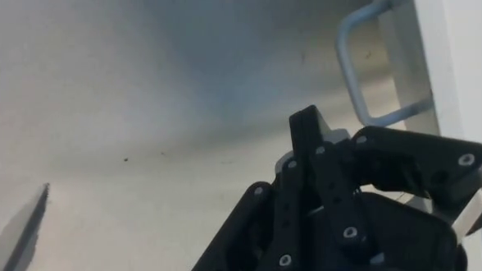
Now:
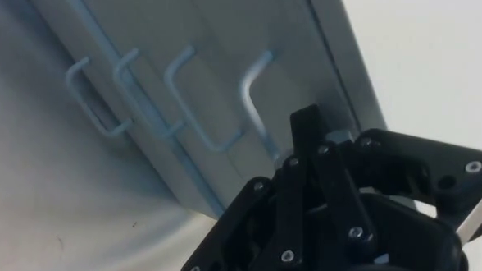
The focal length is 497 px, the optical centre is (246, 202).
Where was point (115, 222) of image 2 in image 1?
[353, 48]
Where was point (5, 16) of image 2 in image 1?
out of view
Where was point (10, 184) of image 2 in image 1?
out of view
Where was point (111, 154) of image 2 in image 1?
out of view
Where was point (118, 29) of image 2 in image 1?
out of view
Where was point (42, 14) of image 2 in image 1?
out of view
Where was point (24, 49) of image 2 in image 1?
out of view
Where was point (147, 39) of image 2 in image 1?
out of view
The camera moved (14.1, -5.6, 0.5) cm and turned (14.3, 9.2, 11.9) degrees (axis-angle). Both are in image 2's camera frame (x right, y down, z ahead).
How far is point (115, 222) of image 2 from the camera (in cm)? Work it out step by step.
Match in image 1: (353, 48)
Lens distortion: small
With the camera's turn undone = (353, 48) rotated by (-14.3, -9.2, -11.9) degrees = (249, 168)
Disparity in x = 249 − 115 = 134 px
Pixels from centre = 249 − 246 = 3 px
Depth = (focal length × move right − pixels from centre × move ahead) ÷ disparity = (497 × 14.1 − 3 × 0.5) ÷ 134 = (7007.7 − 1.5) ÷ 134 = 7006.2 ÷ 134 = 52.3 cm
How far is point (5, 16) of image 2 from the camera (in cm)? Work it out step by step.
Match in image 1: out of view, so can't triangulate
Depth ≈ 42.0 cm
